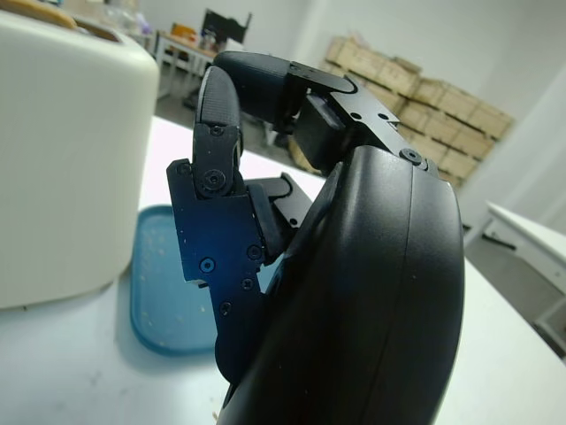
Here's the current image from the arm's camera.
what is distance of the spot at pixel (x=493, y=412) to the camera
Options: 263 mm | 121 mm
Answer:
263 mm
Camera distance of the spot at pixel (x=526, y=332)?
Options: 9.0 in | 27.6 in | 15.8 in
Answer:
15.8 in
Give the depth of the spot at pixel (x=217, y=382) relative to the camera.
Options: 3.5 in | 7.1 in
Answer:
7.1 in
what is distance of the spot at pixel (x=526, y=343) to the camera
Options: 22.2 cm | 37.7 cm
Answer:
37.7 cm
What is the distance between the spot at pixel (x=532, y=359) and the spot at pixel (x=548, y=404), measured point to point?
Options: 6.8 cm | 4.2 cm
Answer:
6.8 cm
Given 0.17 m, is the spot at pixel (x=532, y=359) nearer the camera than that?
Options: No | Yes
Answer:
No
